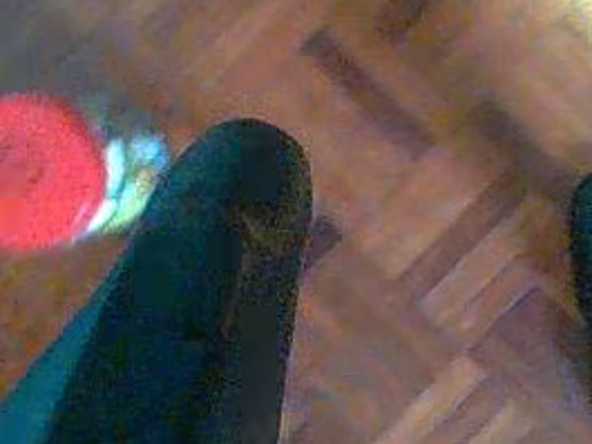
How much extra depth does the spot at pixel (54, 74) have over the spot at pixel (159, 208) (centimeters)? Format: JSON
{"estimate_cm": 62.4}

How much extra depth does the red cap at pixel (25, 170) have over the spot at pixel (161, 311) (centimeters)? Format: JSON
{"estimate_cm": 52.2}

How much extra depth does the spot at pixel (304, 59) have over the spot at pixel (195, 286) (centimeters)? Format: JSON
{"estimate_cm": 59.4}

30 cm: is the spot at pixel (532, 132) farther than that from the camera? Format: JSON
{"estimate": true}

From the camera, how far is the spot at pixel (356, 114) (centimeters)? Format: JSON
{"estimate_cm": 66.2}

